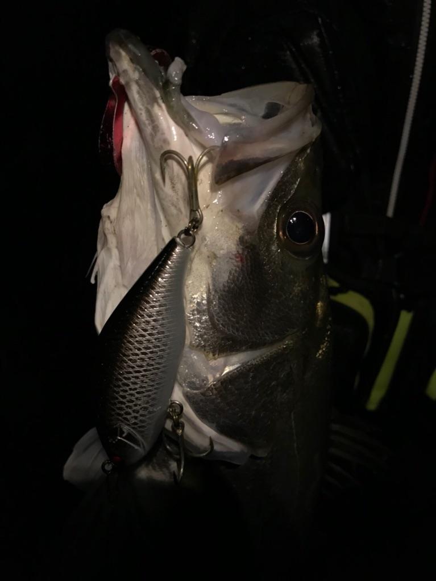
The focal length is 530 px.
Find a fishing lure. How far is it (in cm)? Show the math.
Location: (146, 344)
Edge pixels: (109, 472), (190, 158)
Size in pixels = √((190 - 109)² + (472 - 158)²) = 324 px
Actual size ≈ 11.3 cm
Distance = focal length × actual size / size in pixels = 530 × 11.3 / 324 = 18.5 cm
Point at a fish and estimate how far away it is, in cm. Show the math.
Location: (227, 286)
Edge pixels: (178, 58), (268, 550)
Size in pixels = √((268 - 178)² + (550 - 58)²) = 500 px
Actual size ≈ 18.6 cm
Distance = focal length × actual size / size in pixels = 530 × 18.6 / 500 = 19.7 cm
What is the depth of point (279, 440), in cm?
22.6
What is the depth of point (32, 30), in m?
0.27
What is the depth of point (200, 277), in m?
0.19
